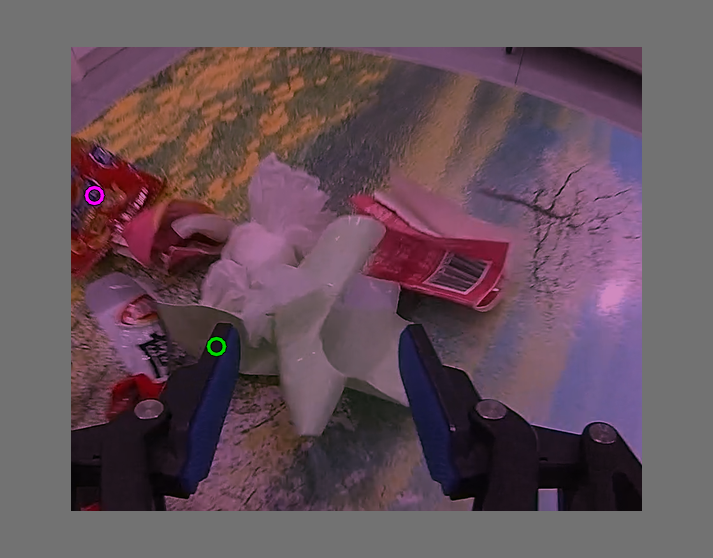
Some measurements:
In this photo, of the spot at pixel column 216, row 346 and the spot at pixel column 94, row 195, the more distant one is the spot at pixel column 94, row 195.
